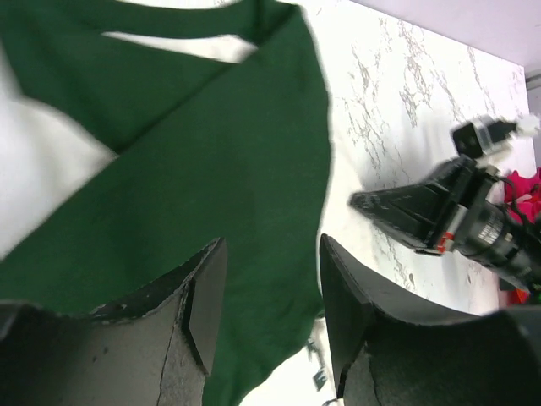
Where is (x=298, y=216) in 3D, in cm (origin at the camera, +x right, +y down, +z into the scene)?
(2.0, 1.1, 29.2)

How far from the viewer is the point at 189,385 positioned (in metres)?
0.086

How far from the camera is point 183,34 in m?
0.257

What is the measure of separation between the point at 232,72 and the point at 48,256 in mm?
189

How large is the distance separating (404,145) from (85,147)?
13.15 inches

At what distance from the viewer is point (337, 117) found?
0.339m

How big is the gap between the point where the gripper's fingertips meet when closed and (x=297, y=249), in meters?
0.142

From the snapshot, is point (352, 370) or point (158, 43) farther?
point (158, 43)

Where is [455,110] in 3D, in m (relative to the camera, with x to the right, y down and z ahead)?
(0.255, -0.134, 0.466)

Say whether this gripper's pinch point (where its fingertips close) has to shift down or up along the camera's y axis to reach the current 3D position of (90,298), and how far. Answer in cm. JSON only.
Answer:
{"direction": "down", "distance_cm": 4.0}

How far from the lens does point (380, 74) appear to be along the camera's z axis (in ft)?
1.256

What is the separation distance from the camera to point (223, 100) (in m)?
0.266

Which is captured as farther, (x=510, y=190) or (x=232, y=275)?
(x=510, y=190)

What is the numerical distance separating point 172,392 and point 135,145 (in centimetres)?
19.0

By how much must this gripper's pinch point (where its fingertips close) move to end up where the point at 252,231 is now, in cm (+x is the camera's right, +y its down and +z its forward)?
(-1.7, 0.3, 11.9)

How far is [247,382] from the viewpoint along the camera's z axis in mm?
252

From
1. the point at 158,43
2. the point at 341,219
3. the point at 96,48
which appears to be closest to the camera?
the point at 96,48

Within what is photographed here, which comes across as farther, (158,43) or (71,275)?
(158,43)

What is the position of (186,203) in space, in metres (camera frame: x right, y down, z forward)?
(-0.066, -0.001, 0.245)

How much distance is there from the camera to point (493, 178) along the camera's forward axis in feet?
1.021

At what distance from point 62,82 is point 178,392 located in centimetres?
21.3

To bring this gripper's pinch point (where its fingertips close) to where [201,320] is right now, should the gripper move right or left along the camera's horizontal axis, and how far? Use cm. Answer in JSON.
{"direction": "left", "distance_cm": 2.0}

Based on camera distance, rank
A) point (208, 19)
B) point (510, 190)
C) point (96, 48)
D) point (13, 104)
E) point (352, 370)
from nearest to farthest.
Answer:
point (352, 370)
point (13, 104)
point (96, 48)
point (208, 19)
point (510, 190)

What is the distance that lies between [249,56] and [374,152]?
0.560 ft

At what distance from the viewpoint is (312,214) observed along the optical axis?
29.9cm

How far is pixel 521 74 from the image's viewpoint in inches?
23.74

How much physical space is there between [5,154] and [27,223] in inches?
1.66
